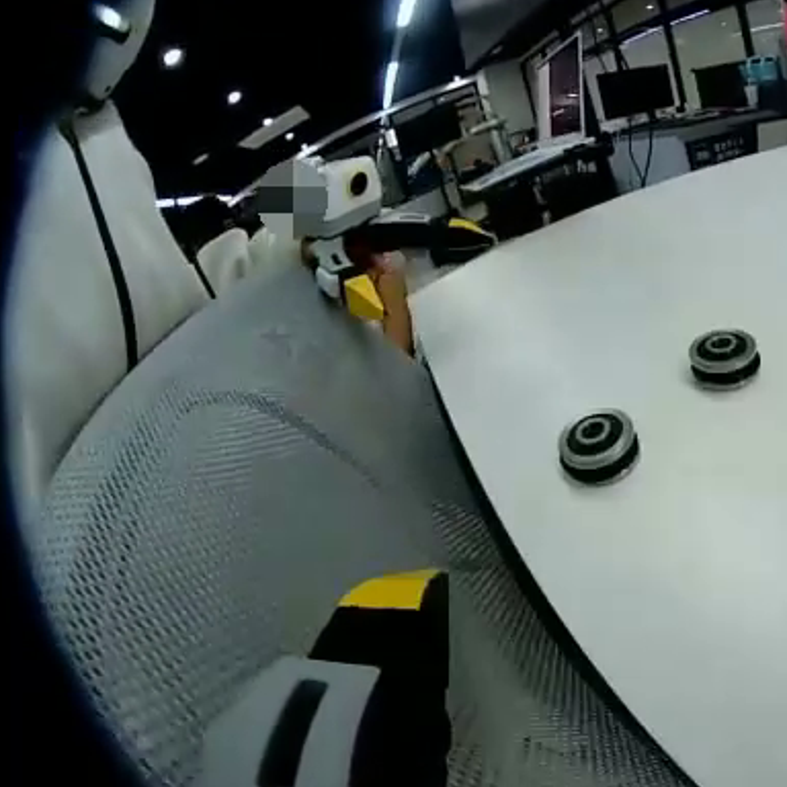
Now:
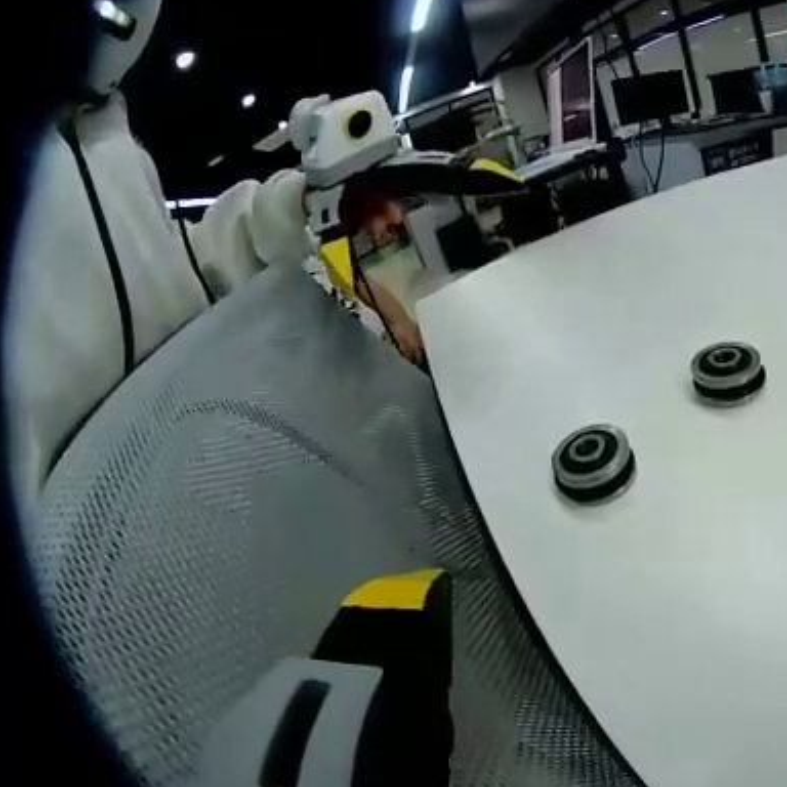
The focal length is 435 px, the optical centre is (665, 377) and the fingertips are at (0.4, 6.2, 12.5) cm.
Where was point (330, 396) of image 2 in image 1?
[333, 387]
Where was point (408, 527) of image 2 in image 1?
[413, 515]
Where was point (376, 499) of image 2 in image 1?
[380, 487]
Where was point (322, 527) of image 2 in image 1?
[333, 515]
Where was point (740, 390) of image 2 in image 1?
[736, 375]
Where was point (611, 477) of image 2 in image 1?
[616, 459]
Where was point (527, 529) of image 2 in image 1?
[535, 509]
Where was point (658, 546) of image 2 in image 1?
[664, 523]
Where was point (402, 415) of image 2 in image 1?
[402, 406]
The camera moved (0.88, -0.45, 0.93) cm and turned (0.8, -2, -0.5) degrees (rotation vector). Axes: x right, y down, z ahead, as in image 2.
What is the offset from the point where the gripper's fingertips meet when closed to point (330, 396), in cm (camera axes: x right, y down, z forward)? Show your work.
Same point in image 1: (333, 387)
Lens distortion: too large to triangulate
Depth by eye ~ 21.4 cm
Right of the camera ~ -21.0 cm
Down from the camera ~ 1.2 cm
Offset = (right, down, depth) - fingertips = (-21.0, 1.2, 21.4) - (0.4, 6.2, 12.5) = (-21.4, -5.0, 8.9) cm
Is that point where the fingertips would close? no
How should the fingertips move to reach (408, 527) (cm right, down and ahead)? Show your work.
Same point in image 1: (413, 515)
Lens distortion: too large to triangulate
Depth by eye ~ 20.0 cm
Right of the camera ~ -14.2 cm
Down from the camera ~ 8.3 cm
Offset = (right, down, depth) - fingertips = (-14.2, 8.3, 20.0) - (0.4, 6.2, 12.5) = (-14.6, 2.1, 7.5) cm
Is that point where the fingertips would close? no
